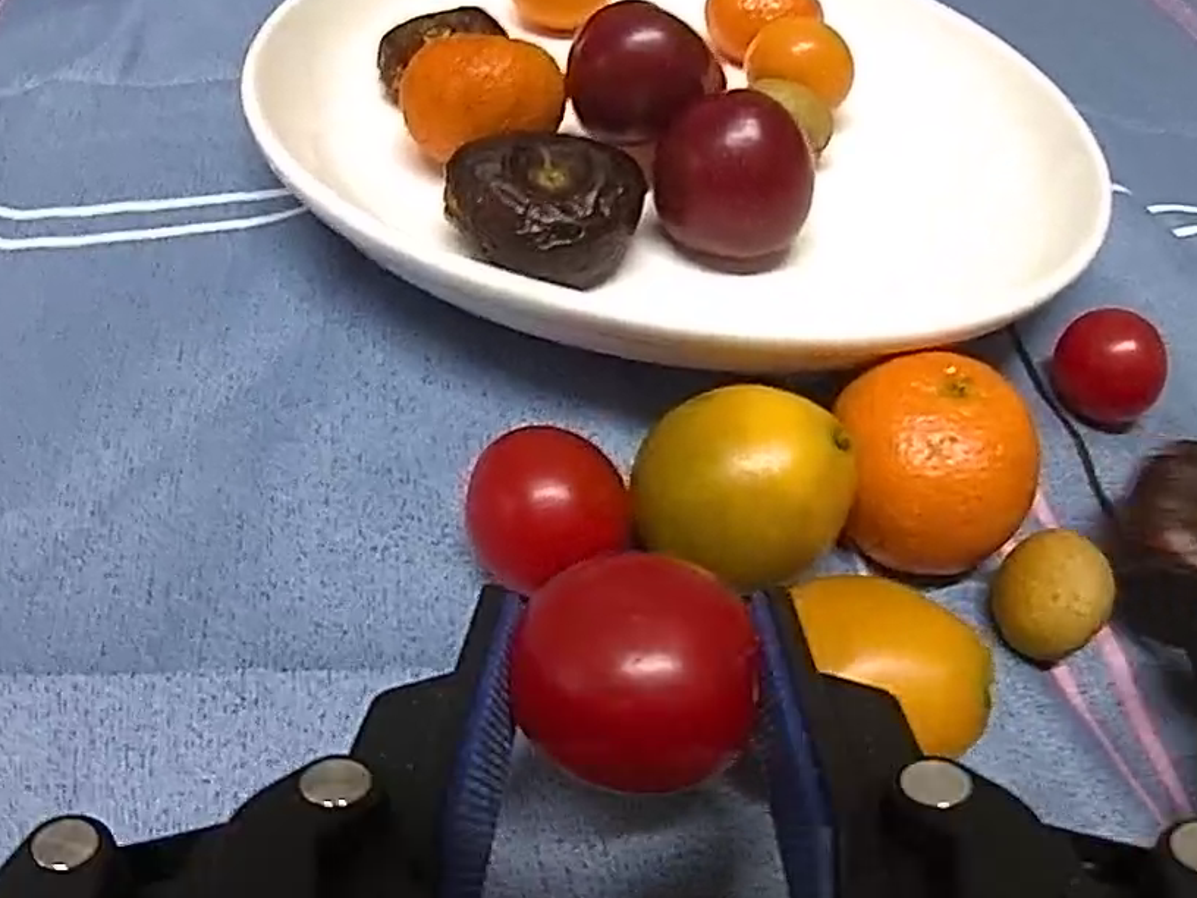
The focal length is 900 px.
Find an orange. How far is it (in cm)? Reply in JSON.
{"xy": [949, 455], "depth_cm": 16.1}
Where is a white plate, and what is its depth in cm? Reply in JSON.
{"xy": [965, 184], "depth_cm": 27.1}
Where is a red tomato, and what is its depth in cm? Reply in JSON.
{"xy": [631, 674], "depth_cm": 9.9}
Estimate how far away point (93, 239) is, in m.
0.216
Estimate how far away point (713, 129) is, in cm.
20.5
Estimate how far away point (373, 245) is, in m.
0.175
